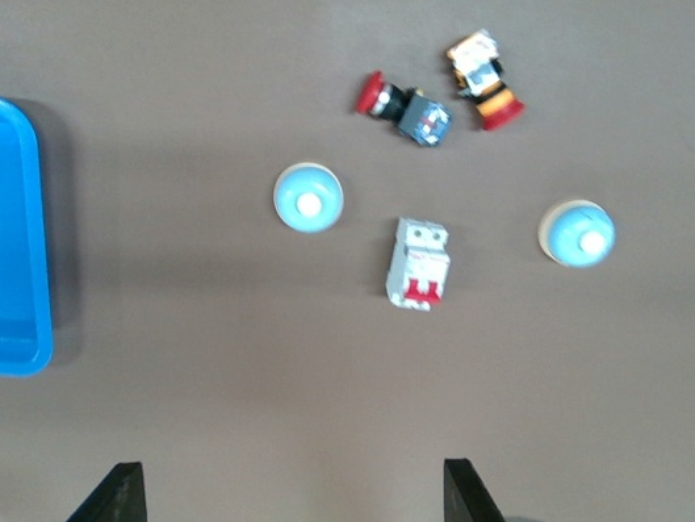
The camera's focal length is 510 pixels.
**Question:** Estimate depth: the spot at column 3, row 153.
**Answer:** 447 millimetres

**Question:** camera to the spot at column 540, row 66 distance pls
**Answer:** 461 millimetres

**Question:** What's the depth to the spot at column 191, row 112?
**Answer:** 451 millimetres

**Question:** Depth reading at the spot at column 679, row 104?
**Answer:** 479 millimetres

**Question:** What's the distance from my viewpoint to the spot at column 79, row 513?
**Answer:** 114 millimetres

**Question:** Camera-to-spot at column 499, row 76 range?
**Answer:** 441 millimetres

